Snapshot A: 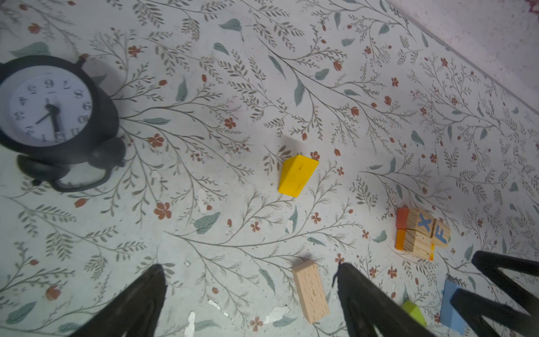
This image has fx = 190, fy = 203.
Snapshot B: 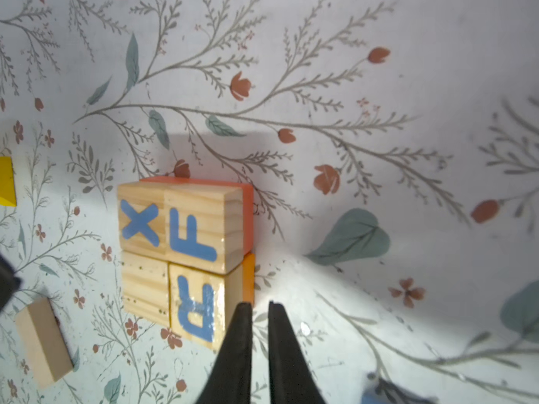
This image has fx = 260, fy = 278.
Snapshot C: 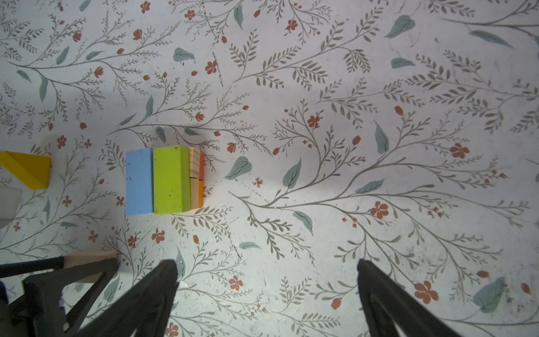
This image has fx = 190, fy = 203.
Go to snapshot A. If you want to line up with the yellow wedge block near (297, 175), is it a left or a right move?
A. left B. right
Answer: B
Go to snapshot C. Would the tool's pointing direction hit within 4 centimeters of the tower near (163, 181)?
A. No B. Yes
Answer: A
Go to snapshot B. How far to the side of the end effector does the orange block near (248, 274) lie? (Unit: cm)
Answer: Left: 0.4 centimeters.
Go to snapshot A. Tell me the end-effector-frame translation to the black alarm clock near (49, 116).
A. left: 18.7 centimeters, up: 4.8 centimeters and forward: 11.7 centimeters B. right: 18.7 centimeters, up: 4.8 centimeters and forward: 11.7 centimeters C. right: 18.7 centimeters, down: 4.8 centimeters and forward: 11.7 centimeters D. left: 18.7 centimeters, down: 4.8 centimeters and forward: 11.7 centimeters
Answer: A
